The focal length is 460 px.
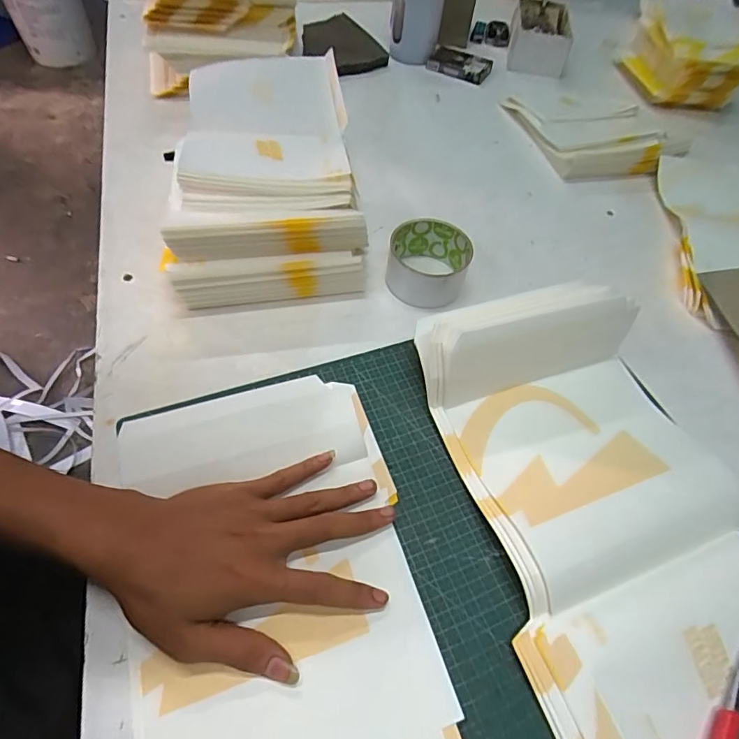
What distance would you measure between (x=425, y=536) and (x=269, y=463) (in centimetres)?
12.6

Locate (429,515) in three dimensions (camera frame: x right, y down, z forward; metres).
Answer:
(0.045, 0.110, 0.344)

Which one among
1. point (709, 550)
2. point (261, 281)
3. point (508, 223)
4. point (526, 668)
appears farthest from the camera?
point (508, 223)

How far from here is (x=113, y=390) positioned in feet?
1.265

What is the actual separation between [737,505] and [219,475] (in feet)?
1.314

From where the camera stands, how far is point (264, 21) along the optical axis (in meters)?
0.662

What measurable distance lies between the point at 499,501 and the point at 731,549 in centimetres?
17.0

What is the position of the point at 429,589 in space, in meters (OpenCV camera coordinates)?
(0.041, 0.151, 0.315)

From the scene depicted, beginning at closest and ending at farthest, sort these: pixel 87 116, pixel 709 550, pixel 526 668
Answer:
pixel 526 668 < pixel 709 550 < pixel 87 116

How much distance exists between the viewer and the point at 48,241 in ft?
4.962

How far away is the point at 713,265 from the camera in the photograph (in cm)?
52.9

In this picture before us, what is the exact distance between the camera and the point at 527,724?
277 mm

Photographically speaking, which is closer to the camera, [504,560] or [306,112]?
[504,560]

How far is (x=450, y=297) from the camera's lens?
45.7 cm

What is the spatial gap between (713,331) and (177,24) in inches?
30.91

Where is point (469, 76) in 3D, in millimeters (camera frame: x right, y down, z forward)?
(166, -486, 760)

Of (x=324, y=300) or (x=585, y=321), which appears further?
(x=324, y=300)

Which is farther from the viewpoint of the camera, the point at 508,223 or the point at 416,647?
the point at 508,223

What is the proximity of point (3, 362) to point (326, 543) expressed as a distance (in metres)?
1.252

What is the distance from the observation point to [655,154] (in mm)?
636

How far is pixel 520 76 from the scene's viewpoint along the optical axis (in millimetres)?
832

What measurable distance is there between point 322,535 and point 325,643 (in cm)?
6.4

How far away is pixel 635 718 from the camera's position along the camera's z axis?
27.2cm
